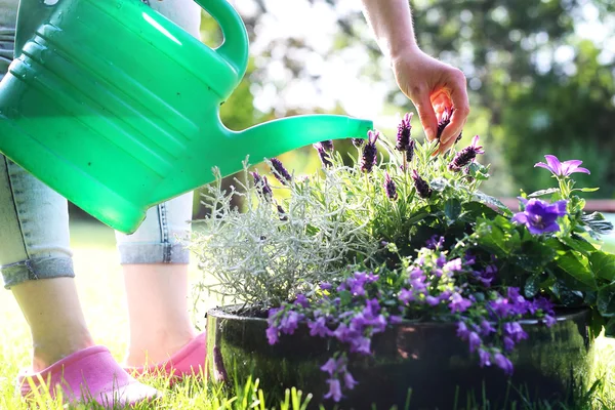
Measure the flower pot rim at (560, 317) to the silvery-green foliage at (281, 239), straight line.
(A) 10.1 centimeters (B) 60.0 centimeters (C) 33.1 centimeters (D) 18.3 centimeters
C
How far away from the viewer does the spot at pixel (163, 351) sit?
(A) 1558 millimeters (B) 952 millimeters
A
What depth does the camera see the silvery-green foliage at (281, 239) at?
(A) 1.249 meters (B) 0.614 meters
A
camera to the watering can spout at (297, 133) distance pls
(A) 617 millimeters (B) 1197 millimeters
B
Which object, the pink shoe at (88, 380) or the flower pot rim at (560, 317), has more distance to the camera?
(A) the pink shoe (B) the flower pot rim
A
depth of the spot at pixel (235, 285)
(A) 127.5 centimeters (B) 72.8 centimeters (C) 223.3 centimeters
A
